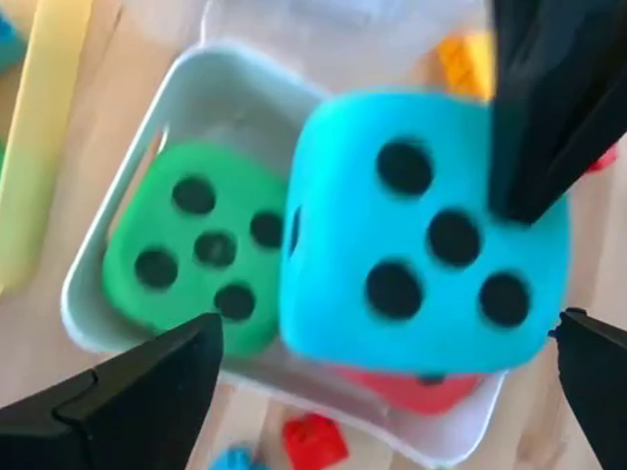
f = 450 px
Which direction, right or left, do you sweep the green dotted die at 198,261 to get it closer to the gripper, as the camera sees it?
right

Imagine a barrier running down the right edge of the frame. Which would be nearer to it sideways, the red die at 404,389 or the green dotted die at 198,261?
the red die

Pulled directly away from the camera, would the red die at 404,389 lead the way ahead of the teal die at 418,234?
yes

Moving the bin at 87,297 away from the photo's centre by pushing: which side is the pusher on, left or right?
right

